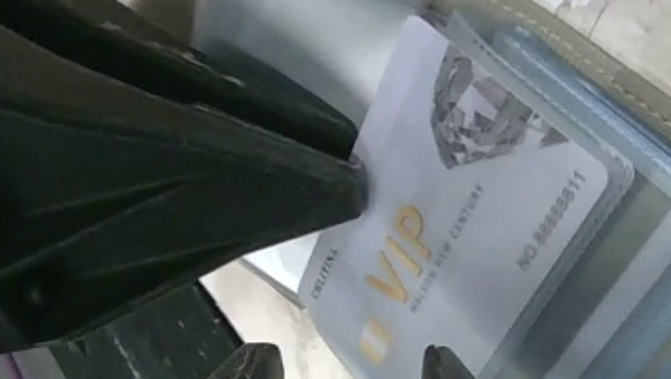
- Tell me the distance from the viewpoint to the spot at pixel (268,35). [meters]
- ~0.181 meters
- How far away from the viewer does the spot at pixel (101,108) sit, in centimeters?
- ~14.4 centimeters
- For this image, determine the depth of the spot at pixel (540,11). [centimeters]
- ~16.2 centimeters
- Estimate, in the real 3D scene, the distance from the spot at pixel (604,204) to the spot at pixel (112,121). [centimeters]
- ~9.0 centimeters
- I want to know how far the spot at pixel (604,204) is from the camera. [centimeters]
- ~14.3 centimeters
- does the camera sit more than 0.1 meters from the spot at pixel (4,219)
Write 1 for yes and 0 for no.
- 1
